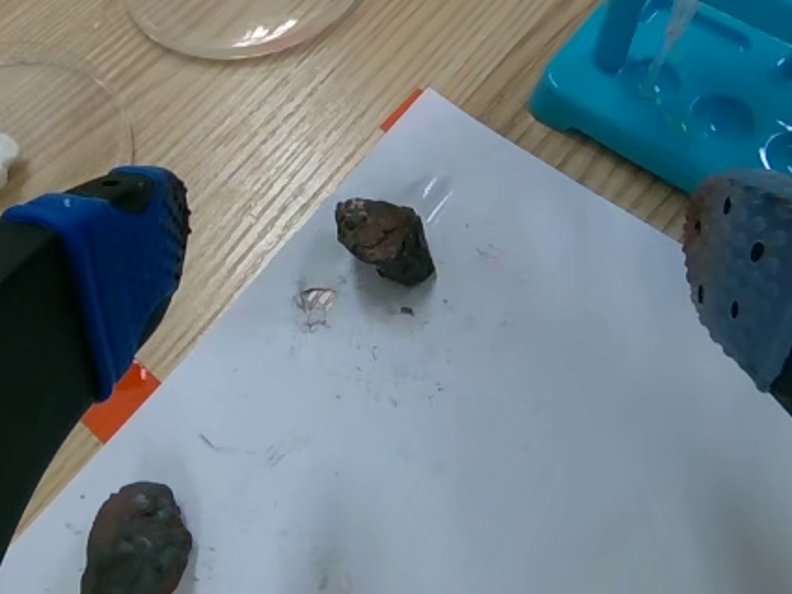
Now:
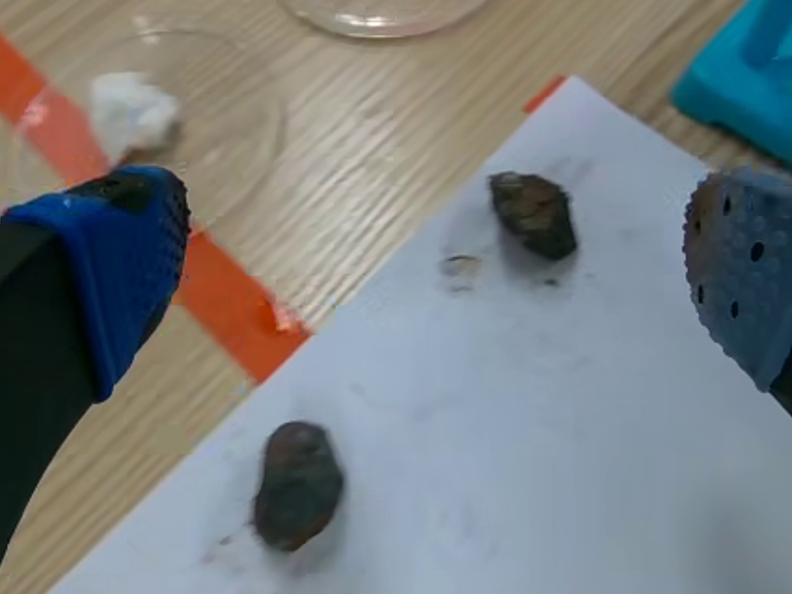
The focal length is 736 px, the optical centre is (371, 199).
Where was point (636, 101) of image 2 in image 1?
[493, 112]
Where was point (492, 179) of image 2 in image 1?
[339, 207]
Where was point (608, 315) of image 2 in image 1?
[465, 341]
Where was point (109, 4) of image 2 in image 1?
out of view
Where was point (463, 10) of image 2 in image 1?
[320, 24]
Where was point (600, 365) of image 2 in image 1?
[458, 395]
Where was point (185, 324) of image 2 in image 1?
hidden
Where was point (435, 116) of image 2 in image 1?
[290, 139]
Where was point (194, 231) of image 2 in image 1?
hidden
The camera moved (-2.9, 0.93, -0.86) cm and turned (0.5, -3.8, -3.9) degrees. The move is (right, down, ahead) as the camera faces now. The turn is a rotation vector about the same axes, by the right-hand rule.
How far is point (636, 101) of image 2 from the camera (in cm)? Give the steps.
In image 1: (493, 112)
Lens distortion: small
Without the rotation = (493, 112) rotated by (-0.5, 3.8, 3.9) degrees = (549, 128)
Parallax in x = 549 - 636 = -87 px
Pixels from centre = 549 - 371 = 178 px
Depth = (focal length * move right - pixels from centre * move ahead) / parallax = (736 * (-2.9) - 178 * (-0.86)) / (-87) = (-2134.4 - (-153.08)) / (-87) = -1981.32 / (-87) = 22.8 cm
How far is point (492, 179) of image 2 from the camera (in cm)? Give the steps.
In image 1: (339, 207)
Lens distortion: small
Without the rotation = (339, 207) rotated by (-0.5, 3.8, 3.9) degrees = (387, 213)
Parallax in x = 387 - 492 = -105 px
Pixels from centre = 387 - 371 = 16 px
Depth = (focal length * move right - pixels from centre * move ahead) / parallax = (736 * (-2.9) - 16 * (-0.86)) / (-105) = (-2134.4 - (-13.76)) / (-105) = -2120.64 / (-105) = 20.2 cm
